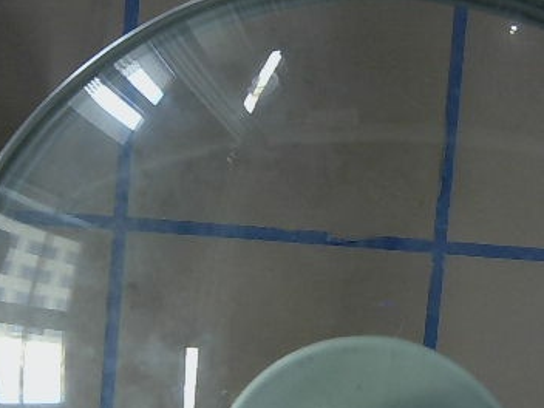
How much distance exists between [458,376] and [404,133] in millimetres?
330

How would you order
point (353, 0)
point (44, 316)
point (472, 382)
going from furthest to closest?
point (44, 316)
point (353, 0)
point (472, 382)

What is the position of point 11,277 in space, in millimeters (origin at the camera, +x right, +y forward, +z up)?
(-76, 212, -21)

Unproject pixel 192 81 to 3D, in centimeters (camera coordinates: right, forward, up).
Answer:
(-2.3, 21.0, 3.6)

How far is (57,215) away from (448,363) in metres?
0.12

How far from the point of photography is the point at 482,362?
0.53 metres

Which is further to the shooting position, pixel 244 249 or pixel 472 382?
pixel 244 249

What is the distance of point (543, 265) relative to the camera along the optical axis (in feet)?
1.73

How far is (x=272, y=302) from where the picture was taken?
0.48m

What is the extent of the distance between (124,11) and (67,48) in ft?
0.16

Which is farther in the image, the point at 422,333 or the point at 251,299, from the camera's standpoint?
the point at 422,333

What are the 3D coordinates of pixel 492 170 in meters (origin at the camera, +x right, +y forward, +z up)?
(0.160, 0.511, 0.024)

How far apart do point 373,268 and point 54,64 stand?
0.27 meters

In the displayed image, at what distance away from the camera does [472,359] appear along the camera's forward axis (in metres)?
0.53

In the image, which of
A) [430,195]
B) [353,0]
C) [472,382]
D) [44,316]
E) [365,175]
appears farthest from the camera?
[430,195]

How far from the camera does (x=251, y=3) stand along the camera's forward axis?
0.19 metres

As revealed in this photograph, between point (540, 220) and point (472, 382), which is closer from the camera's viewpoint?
point (472, 382)

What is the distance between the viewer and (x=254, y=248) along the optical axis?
1.570 feet

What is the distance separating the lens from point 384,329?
52.1 cm

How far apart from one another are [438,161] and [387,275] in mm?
91

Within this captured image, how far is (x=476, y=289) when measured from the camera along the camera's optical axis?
52.9 cm

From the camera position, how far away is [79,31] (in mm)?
520

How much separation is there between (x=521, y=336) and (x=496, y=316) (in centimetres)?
2.5
